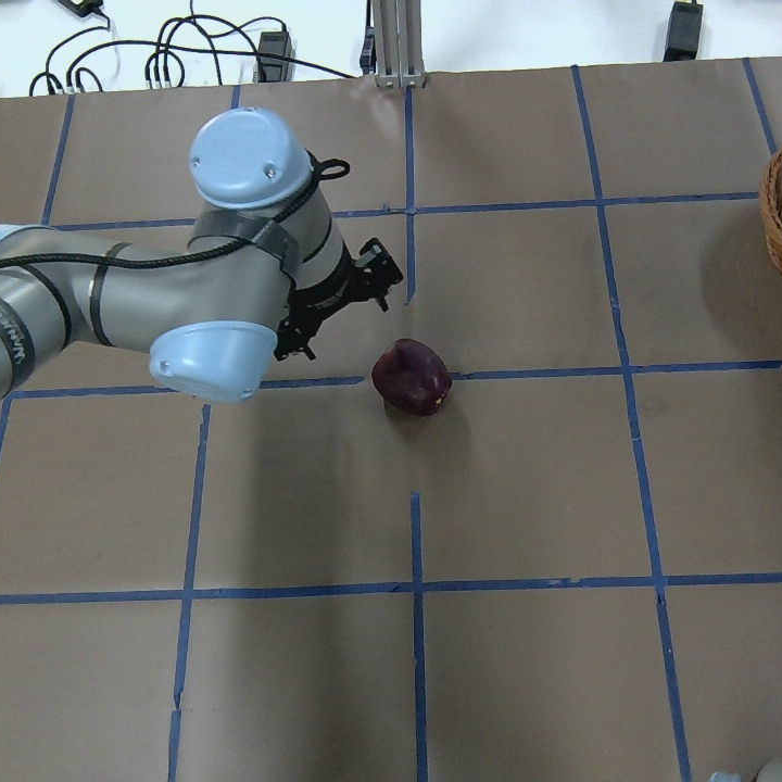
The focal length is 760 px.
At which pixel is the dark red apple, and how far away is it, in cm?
(412, 379), 81.1 cm
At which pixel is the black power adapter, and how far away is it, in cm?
(684, 26), 115.8 cm
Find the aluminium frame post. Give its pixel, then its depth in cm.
(399, 58), 102.2 cm
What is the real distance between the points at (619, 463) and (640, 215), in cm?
33.2
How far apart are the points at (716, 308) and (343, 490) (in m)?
0.49
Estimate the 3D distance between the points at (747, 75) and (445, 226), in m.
0.48
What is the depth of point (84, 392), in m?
0.90
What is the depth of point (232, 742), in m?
0.74
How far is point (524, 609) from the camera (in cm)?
77.2
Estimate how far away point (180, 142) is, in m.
1.05
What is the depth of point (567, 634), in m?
0.76
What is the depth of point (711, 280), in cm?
91.3
